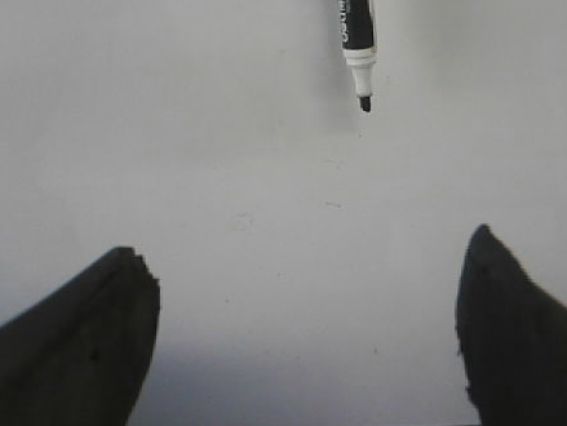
From this vantage point, how far off is the point at 242,389? Roughly is fine. Say it as you would aloud. -> thirty-nine centimetres
Going by depth from the camera, is the point at 70,364 the nearer one relative to the point at 335,345? -> yes
the depth at the point at 244,79? Roughly is fine. Say it as you would aloud. -> twenty-nine centimetres
How much more distant than the point at 74,143 is the point at 420,382? Roughly is fine. Say it as you would aloud. -> seven centimetres
What's the depth of the point at 91,221 in this frame? Roughly is fine. Say it as you would aloud. -> thirty-three centimetres
how far is the point at 244,79 from the point at 91,221 in real life
Roughly is fine. Say it as you would aloud. -> eleven centimetres
What's the distance between the point at 242,389 and the point at 70,364? Roughly is fine. Say it as you would aloud. -> thirty-one centimetres
